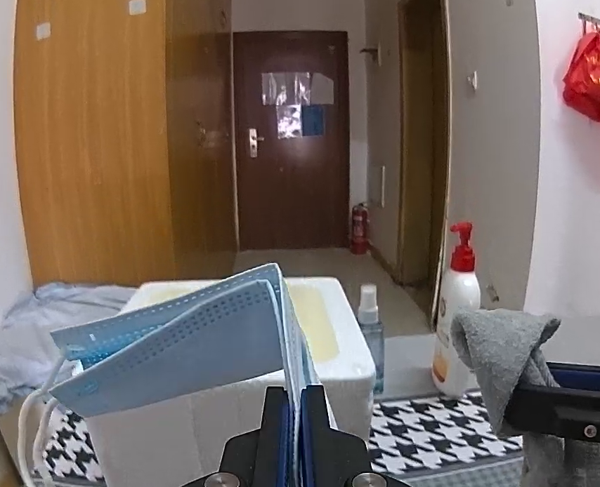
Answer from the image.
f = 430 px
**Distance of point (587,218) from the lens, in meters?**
1.403

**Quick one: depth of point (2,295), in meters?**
1.206

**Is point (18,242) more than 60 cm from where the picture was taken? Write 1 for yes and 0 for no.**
1

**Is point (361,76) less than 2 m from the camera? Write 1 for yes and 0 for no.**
0

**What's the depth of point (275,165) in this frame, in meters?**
3.884

